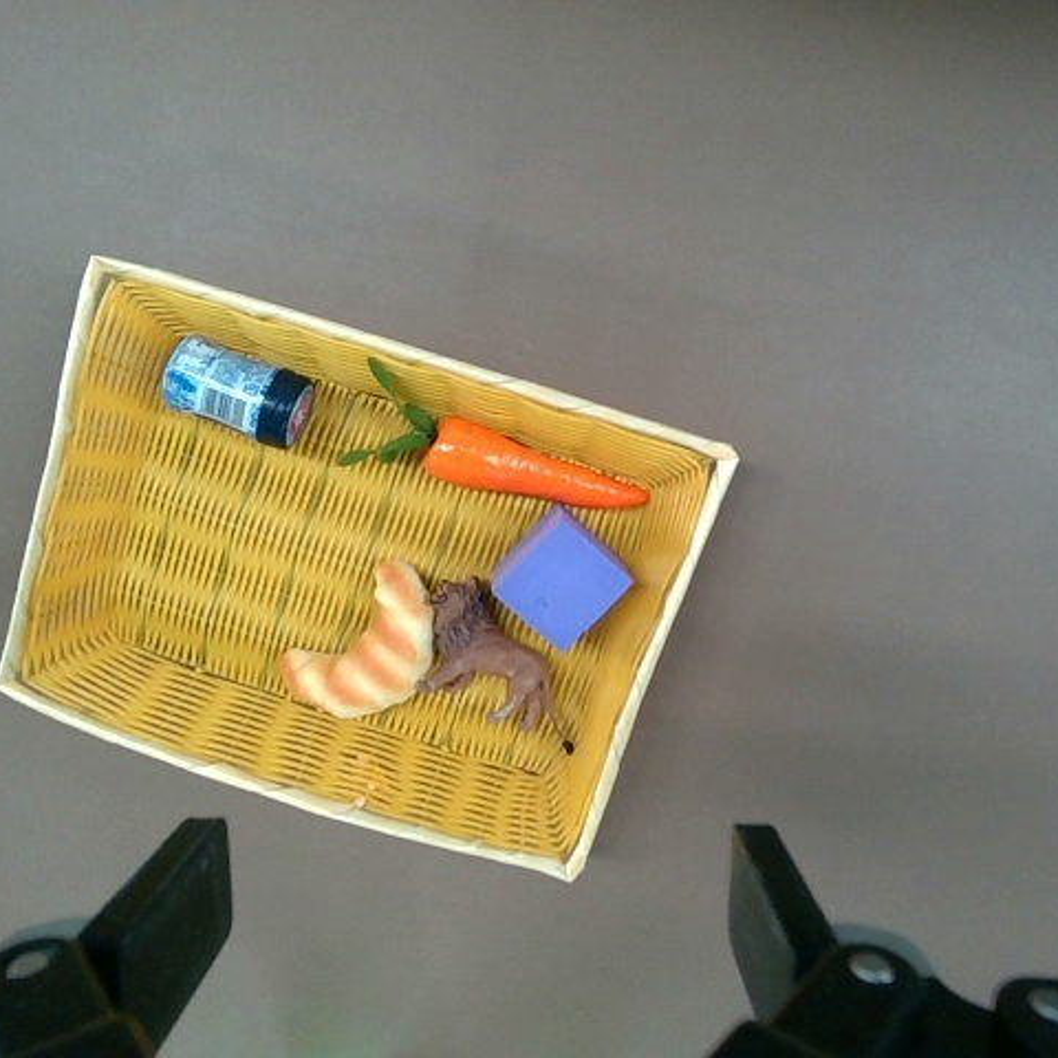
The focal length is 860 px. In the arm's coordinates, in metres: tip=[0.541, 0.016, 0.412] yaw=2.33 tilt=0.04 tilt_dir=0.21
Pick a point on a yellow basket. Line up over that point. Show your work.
Yellow basket: pixel (56, 552)
Spot straight below the gripper: (533, 546)
Offset right in the picture ≈ -0.283 m
Offset up in the picture ≈ 0.001 m
Picture right, in the arm's axes = (cos(yaw), sin(yaw)) = (cos(2.33), sin(2.33)) = (-0.688, 0.725)
Picture up, in the arm's axes = (-sin(yaw), cos(yaw)) = (-0.725, -0.688)
Move = offset right × picture right + offset up × picture up = -0.283 × (-0.688, 0.725) + 0.001 × (-0.725, -0.688) = (0.194, -0.206) m
New position = tip + move = (0.541, 0.016) + (0.194, -0.206) = (0.735, -0.190) m
Distance to move = √(0.194² + (-0.206)²) = 0.283 m
Lined up to begin with (within 0.02 m)? 0.283 ≥ 0.02, so no
